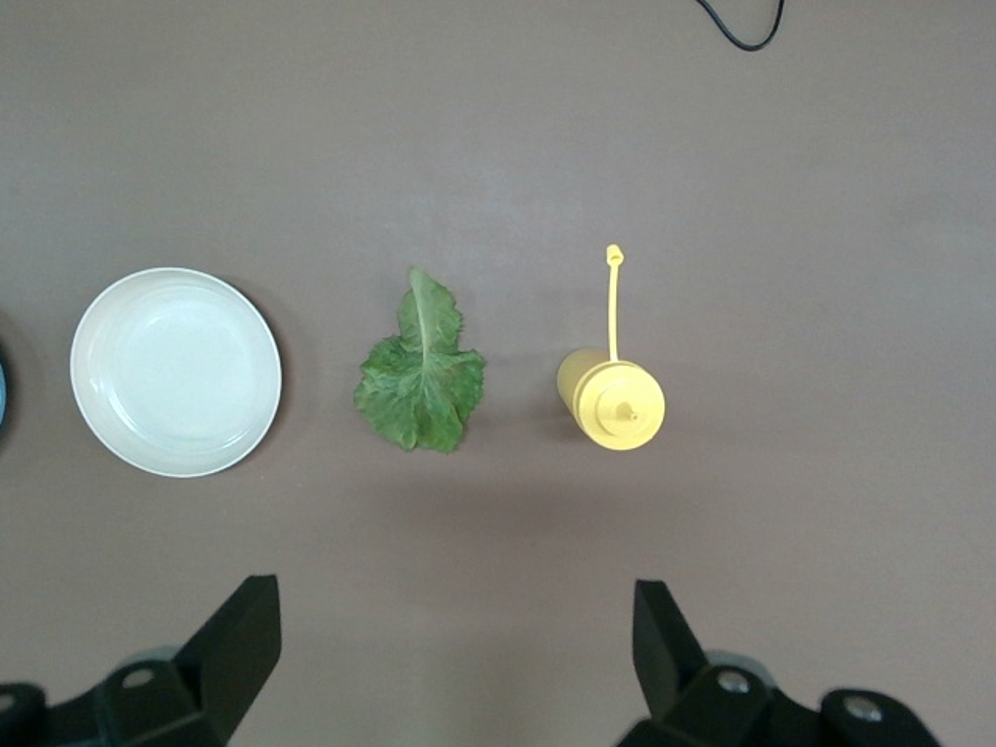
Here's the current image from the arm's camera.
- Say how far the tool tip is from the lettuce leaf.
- 0.418 metres
